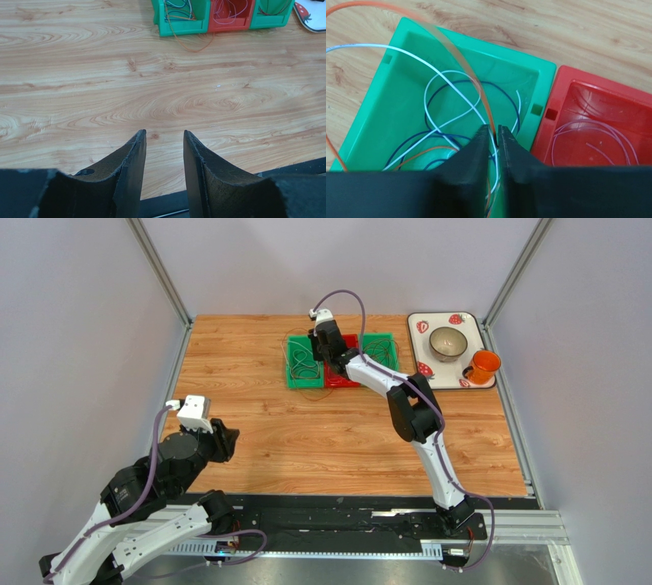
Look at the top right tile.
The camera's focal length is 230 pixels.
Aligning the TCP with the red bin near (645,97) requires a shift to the right.
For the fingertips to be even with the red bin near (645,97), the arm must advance 0.6 inches.
